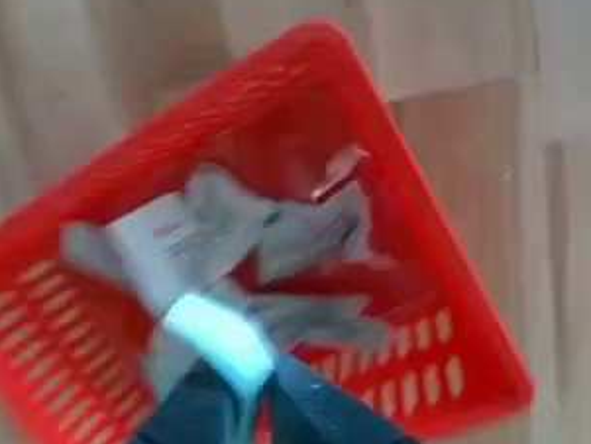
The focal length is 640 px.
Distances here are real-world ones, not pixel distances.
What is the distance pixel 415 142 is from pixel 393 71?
2.3cm

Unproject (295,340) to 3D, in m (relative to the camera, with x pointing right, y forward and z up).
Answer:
(-0.001, 0.229, -0.042)

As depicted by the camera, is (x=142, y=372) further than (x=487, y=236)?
Yes

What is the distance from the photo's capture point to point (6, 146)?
23.4cm

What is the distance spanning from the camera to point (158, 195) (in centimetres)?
22.6

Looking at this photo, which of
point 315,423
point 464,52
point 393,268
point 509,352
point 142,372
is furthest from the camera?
point 142,372

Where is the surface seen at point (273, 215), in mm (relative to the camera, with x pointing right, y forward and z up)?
(-8, 219, 2)

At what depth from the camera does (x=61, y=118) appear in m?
0.227

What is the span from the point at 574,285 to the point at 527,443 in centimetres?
6.5

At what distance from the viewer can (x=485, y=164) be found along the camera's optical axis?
21.3cm

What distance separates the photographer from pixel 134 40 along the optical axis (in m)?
0.214

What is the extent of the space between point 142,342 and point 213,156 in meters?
0.086

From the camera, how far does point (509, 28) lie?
19.9 centimetres

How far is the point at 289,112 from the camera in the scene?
8.30 inches

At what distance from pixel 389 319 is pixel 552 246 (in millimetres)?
56

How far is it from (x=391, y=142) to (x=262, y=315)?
0.093 metres

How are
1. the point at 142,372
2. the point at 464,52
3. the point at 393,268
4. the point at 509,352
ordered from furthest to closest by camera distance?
the point at 142,372, the point at 393,268, the point at 464,52, the point at 509,352

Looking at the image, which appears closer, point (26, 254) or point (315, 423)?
point (315, 423)

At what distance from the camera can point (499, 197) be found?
216 mm

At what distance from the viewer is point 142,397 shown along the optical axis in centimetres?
25.1

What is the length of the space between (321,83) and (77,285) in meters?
0.122

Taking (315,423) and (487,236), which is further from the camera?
(487,236)

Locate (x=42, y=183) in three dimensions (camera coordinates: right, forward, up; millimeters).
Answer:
(-98, 237, 15)
